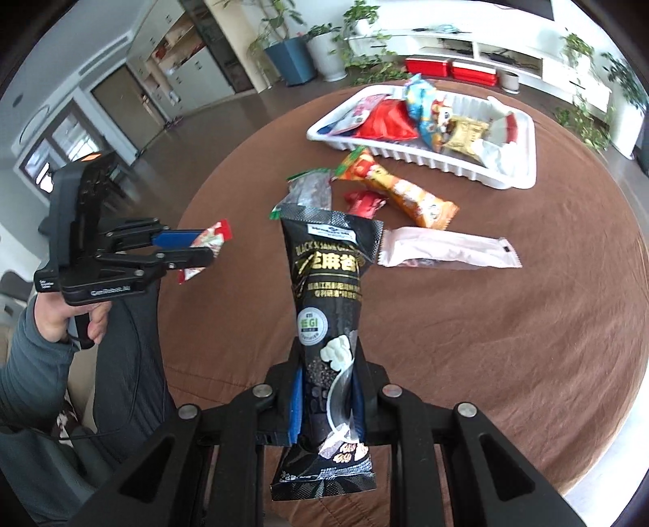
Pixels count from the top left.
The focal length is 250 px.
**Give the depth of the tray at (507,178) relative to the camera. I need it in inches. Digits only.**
6.7

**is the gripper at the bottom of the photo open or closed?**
it's closed around a black snack pack.

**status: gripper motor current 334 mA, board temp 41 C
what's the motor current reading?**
334 mA

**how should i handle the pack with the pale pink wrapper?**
grip it gently so it doesn't get crushed

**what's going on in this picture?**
a gripper is working at a round brown table with snack packets and a white basket on it, while a person beside it holds another gripper device.

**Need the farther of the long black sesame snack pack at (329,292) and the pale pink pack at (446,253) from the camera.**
pale pink pack

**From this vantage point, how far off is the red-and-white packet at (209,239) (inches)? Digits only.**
7.6

